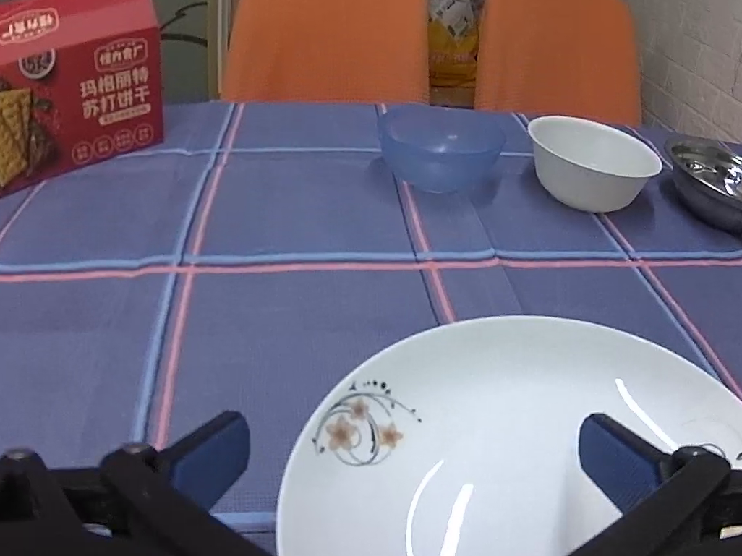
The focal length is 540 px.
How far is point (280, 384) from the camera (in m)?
0.247
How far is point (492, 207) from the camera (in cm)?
40.8
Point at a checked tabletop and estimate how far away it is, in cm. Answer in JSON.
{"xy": [118, 314], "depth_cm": 26.6}
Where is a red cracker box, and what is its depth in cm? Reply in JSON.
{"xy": [35, 93], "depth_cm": 32.3}
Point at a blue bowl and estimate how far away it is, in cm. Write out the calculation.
Location: (441, 158)
Edge pixels: (379, 144), (500, 157)
Apparent size = √((500 − 379)² + (157 − 144)²) = 122 px
Real size ≈ 9.2 cm
Distance from the camera = focal length × real size ÷ apparent size = 540 × 9.2 ÷ 122 = 40.7 cm
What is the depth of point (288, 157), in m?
0.435
